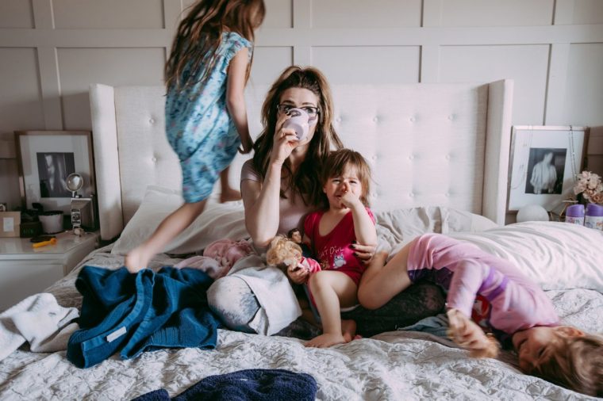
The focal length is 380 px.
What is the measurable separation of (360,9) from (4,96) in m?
1.97

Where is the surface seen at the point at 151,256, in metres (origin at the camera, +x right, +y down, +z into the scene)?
(-0.45, 0.17, 1.14)

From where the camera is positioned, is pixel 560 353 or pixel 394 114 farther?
pixel 394 114

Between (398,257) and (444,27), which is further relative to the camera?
(444,27)

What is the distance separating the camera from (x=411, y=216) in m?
1.80

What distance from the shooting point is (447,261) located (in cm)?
103

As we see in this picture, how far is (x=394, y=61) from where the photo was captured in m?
2.05

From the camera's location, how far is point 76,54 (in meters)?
2.04

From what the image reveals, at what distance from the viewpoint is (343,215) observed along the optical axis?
1.24 meters

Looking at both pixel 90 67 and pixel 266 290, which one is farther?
pixel 90 67

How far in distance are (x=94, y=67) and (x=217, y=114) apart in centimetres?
140

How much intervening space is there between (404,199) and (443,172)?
25 cm

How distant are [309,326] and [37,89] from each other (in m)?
2.00

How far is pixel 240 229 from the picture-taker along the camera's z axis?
5.37ft

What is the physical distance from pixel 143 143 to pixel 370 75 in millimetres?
1231

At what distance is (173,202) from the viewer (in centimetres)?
179

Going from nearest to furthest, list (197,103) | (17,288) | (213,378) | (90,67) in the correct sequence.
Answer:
1. (213,378)
2. (197,103)
3. (17,288)
4. (90,67)

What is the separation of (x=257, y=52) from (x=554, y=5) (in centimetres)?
159

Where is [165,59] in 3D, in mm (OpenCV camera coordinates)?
(-722, -751, 2037)

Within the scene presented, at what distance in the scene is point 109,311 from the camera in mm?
1001

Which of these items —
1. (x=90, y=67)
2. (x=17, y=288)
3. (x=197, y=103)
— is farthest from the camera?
(x=90, y=67)

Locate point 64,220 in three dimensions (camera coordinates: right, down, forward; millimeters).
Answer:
(-1306, 112, 2117)

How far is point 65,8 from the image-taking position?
2.00 metres
